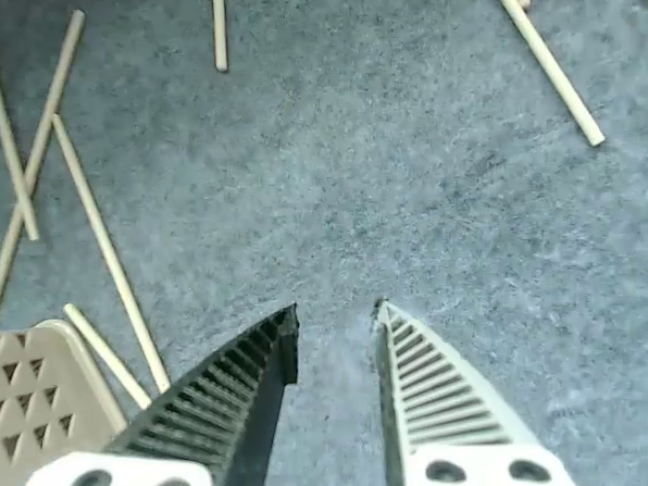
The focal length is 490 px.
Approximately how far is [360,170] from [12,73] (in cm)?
20.4

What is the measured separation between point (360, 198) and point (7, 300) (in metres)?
0.201

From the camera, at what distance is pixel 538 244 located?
22.8 cm

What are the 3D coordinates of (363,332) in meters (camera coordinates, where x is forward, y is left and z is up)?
(0.236, -0.019, -0.042)

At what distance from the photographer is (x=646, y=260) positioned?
8.74 inches

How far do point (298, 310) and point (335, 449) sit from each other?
67 millimetres

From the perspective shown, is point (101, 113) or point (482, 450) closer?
point (482, 450)

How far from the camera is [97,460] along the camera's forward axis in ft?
0.244

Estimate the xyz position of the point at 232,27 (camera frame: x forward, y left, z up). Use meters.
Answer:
(0.256, 0.048, 0.112)

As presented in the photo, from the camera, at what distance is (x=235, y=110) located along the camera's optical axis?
0.249 m

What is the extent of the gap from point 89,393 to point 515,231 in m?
0.224

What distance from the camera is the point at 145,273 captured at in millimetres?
251

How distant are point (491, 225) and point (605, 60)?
3.61 inches

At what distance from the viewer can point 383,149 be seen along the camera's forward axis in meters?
0.241

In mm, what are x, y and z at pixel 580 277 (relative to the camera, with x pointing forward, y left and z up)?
(225, -114, -16)

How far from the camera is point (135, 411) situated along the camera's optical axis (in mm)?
250

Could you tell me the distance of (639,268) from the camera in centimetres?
22.2

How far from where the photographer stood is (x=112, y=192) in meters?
0.258

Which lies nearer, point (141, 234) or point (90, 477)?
point (90, 477)

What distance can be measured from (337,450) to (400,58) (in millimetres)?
191
